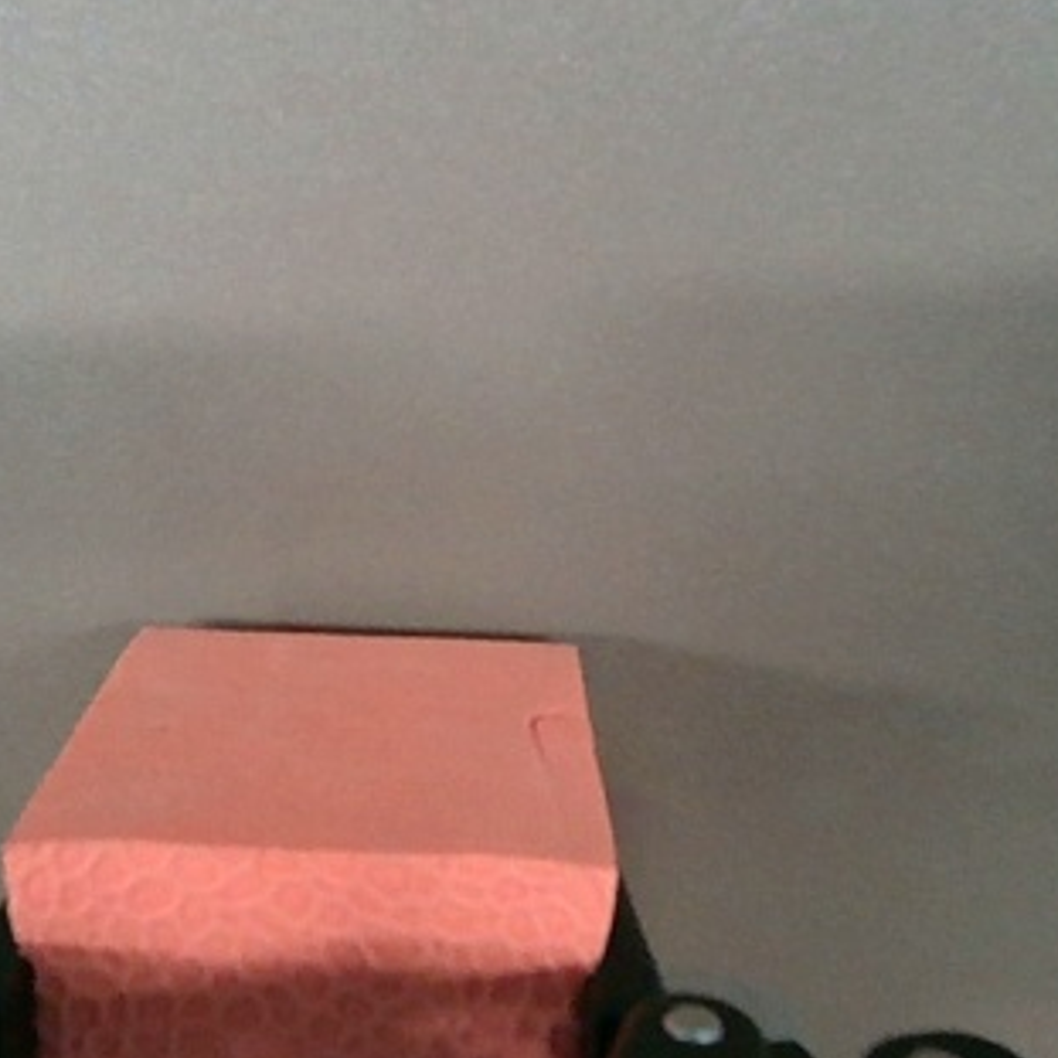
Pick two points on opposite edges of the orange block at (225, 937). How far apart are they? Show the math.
Real span: about 5.7 cm
Edges: (18, 937), (603, 937)
Span in pixels = 603 - 18 = 585 px
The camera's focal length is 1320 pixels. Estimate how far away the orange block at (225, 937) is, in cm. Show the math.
Distance = focal length * real span / span in pixels = 1320 * 5.7 / 585 = 12.9 cm
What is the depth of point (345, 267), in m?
0.175
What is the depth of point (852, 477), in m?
0.177
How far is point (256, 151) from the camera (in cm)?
17.2
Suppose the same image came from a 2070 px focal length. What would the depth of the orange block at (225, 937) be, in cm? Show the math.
Distance = focal length * real span / span in pixels = 2070 * 5.7 / 585 = 20.2 cm
